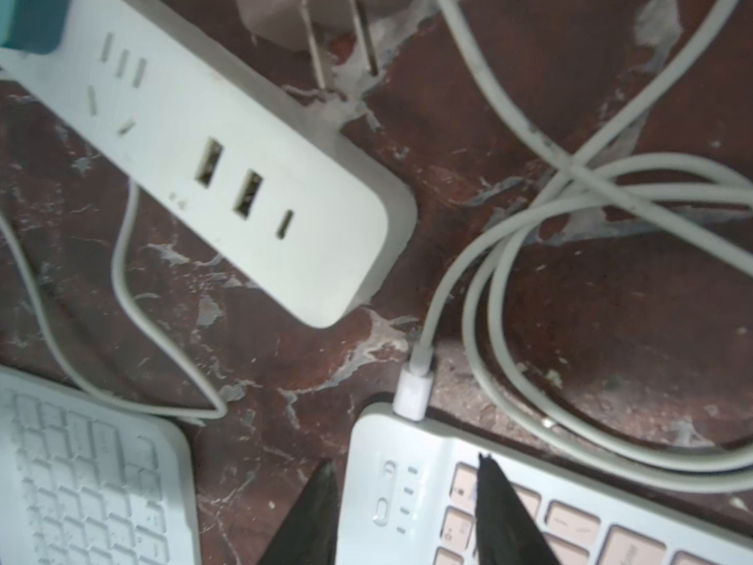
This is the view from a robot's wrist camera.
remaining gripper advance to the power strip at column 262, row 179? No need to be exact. About 4 centimetres along the axis.
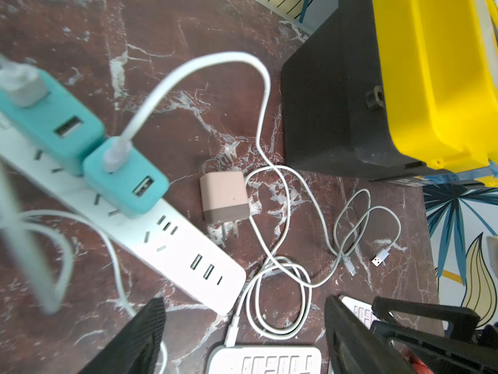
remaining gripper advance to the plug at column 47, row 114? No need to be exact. About 4 centimetres along the axis.
